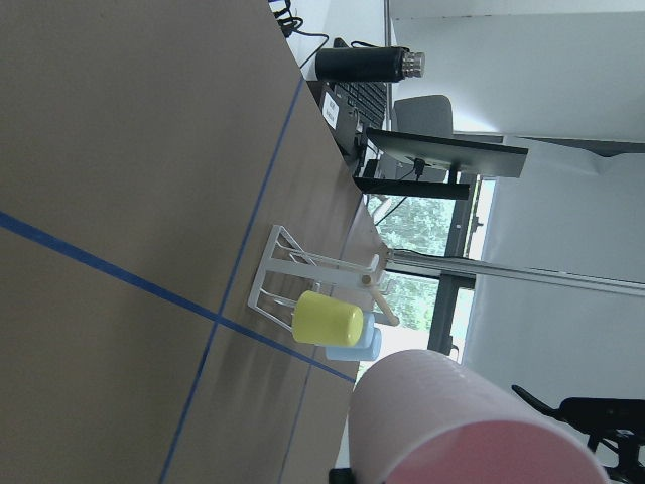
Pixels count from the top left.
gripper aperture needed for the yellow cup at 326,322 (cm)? 6.6cm
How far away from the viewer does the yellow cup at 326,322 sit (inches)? 24.9in
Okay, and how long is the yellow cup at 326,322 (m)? 0.096m
